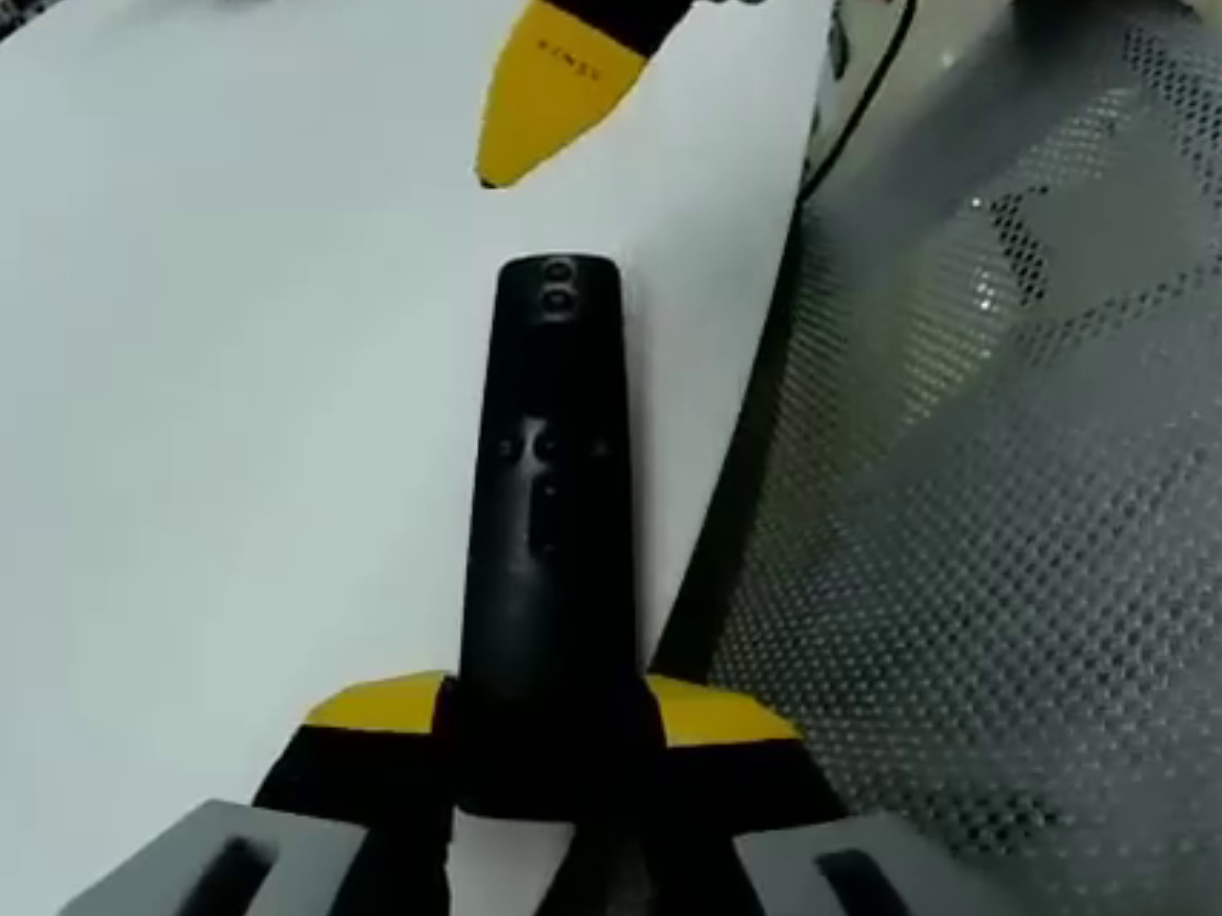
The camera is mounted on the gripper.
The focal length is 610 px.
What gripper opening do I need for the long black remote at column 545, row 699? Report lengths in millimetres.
35 millimetres
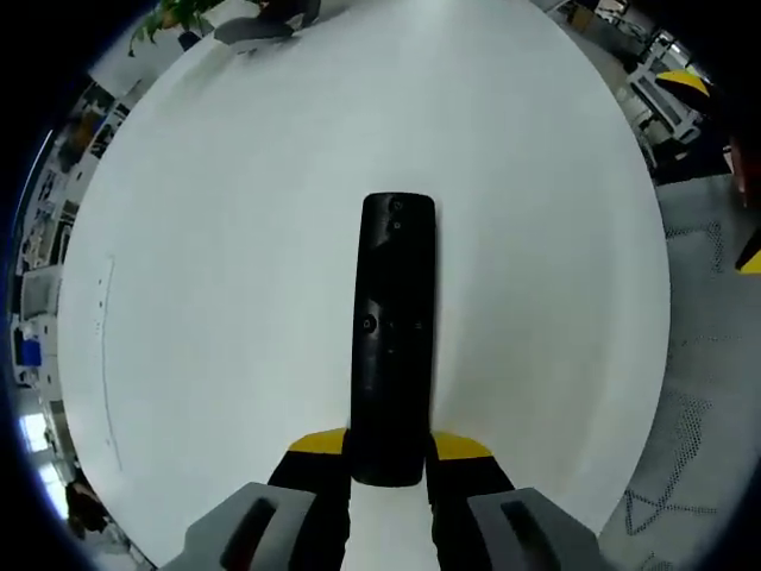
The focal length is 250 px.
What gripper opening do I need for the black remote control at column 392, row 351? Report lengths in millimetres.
34 millimetres
